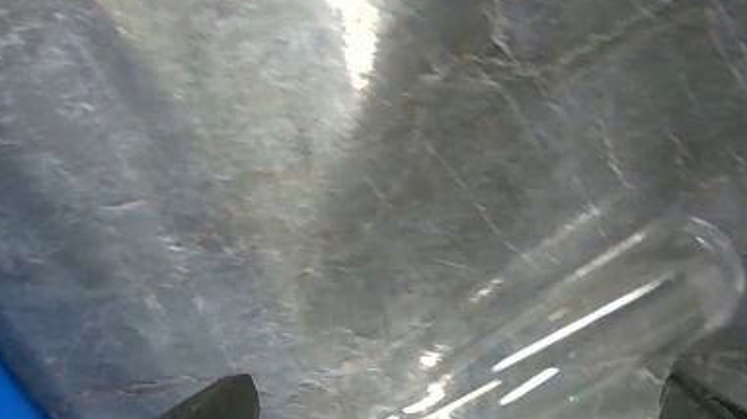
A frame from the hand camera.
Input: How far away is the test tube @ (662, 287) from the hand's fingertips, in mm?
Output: 44
